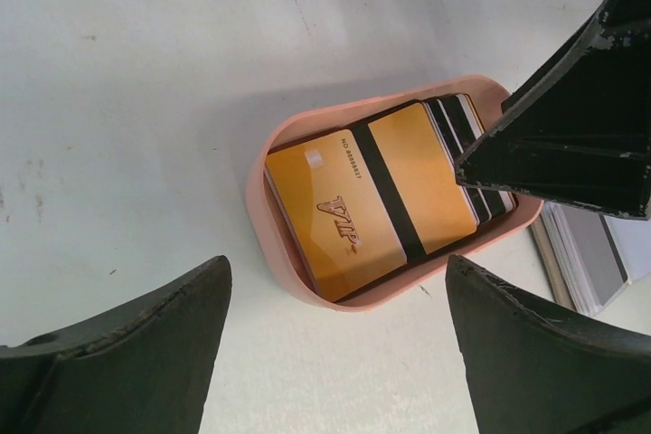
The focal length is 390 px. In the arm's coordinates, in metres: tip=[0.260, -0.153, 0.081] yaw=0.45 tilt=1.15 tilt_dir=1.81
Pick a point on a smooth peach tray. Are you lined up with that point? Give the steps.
Smooth peach tray: pixel (330, 117)
Going straight down, the gripper lands at: (291, 275)
Offset right in the picture: about 0.014 m
Offset up in the picture: about 0.084 m
Picture right, in the arm's axes = (cos(yaw), sin(yaw)) = (cos(0.45), sin(0.45)) = (0.900, 0.435)
Picture up, in the arm's axes = (-sin(yaw), cos(yaw)) = (-0.435, 0.900)
Move = offset right * picture right + offset up * picture up = 0.014 * (0.900, 0.435) + 0.084 * (-0.435, 0.900) = (-0.024, 0.082) m
Goal = tip + move = (0.260, -0.153) + (-0.024, 0.082) = (0.236, -0.071) m
Length of the move = sqrt((-0.024)^2 + 0.082^2) = 0.085 m
Lined up (within 0.02 m)? 0.085 >= 0.02, so no
